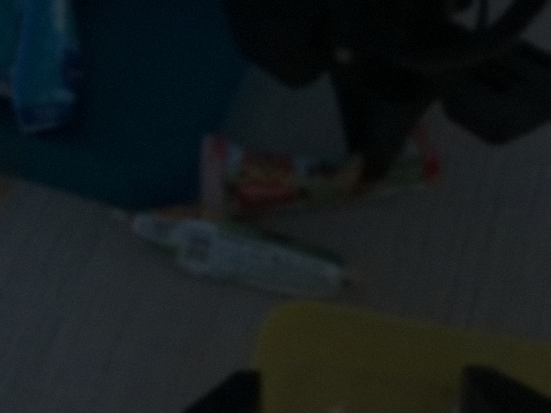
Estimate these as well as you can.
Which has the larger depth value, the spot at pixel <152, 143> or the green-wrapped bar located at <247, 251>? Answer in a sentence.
Seen from the camera, of the spot at pixel <152, 143> and the green-wrapped bar located at <247, 251> the further one is the spot at pixel <152, 143>.
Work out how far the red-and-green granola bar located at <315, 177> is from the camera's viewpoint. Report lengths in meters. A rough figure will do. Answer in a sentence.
The distance between the camera and the red-and-green granola bar located at <315, 177> comes out to 0.40 metres.
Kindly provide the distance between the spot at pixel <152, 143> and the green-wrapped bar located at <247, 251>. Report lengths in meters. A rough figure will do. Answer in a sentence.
As the crow flies, the spot at pixel <152, 143> to the green-wrapped bar located at <247, 251> is 0.11 metres.
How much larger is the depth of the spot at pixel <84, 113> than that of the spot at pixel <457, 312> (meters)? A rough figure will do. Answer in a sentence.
The spot at pixel <84, 113> is farther from the camera than the spot at pixel <457, 312> by 0.07 metres.
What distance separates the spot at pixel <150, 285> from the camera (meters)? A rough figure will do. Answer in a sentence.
The depth of the spot at pixel <150, 285> is 0.40 metres.
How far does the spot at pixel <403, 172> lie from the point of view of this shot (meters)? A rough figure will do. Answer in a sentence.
Seen from the camera, the spot at pixel <403, 172> lies at a depth of 0.40 metres.
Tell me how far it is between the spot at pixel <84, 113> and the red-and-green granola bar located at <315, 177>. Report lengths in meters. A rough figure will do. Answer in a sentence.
Between the spot at pixel <84, 113> and the red-and-green granola bar located at <315, 177>, the distance is 0.16 metres.
